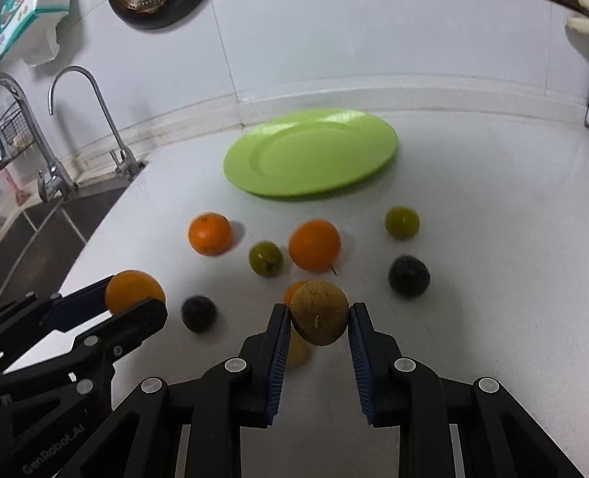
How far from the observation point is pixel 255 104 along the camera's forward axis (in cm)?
45.1

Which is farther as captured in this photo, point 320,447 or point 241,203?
point 241,203

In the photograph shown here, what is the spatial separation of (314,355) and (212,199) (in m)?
0.228

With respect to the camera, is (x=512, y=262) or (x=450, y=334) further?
(x=512, y=262)

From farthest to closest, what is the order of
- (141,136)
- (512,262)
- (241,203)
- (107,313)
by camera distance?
(141,136) → (241,203) → (107,313) → (512,262)

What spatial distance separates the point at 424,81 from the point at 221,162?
1.153ft

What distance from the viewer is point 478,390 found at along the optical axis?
5.7cm

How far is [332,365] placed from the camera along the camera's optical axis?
16.8 centimetres

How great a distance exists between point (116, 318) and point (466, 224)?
0.268 meters

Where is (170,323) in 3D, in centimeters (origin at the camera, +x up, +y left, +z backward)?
(-7.0, 10.5, -21.6)

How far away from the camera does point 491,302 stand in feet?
0.547

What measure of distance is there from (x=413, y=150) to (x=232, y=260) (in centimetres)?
25.4

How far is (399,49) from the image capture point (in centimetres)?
35.4

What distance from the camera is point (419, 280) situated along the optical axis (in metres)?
0.175

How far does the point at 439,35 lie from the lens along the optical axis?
0.319m

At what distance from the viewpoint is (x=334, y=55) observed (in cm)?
38.3

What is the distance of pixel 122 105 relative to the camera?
0.478 m

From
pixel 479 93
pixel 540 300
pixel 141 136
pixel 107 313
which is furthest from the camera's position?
pixel 141 136

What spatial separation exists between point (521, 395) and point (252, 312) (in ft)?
0.661

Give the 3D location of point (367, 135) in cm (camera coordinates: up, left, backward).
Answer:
(13.7, -9.4, -34.6)

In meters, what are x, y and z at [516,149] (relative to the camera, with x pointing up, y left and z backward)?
(0.127, -0.308, -0.293)

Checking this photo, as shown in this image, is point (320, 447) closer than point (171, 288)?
Yes

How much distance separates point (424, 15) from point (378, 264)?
1.304 feet
